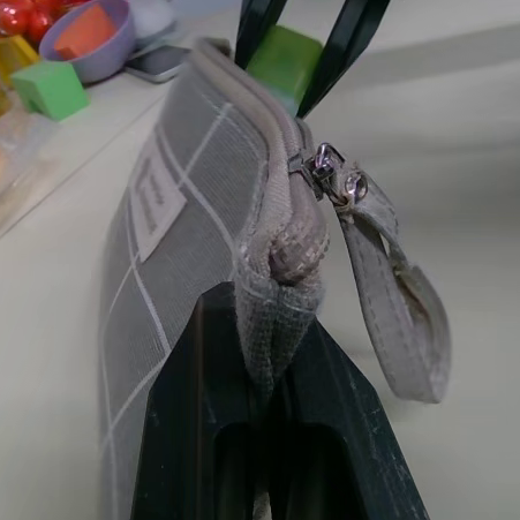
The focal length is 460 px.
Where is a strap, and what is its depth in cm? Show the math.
Pixel: (405, 317)
Edges: (359, 292), (421, 271)
Apparent size = √((421 − 359)² + (292 − 271)²) = 65 px
True size ≈ 1.6 cm
Distance = focal length × true size / apparent size = 460 × 1.6 / 65 = 11.3 cm
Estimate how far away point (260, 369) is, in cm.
6.5
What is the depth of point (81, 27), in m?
0.586
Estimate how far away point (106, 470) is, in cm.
15.1
